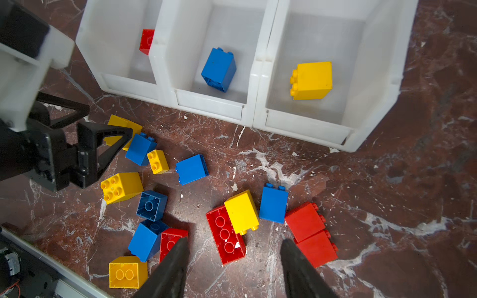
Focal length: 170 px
If the picture were gradually cropped from its right side, which of the yellow lego near x=312, y=77 or the yellow brick near x=128, y=270 would survive longer?
=> the yellow brick
Rotate the picture so its right edge becomes the top. Is the yellow brick near x=128, y=270 now below or above the yellow lego near x=312, y=77?
=> below
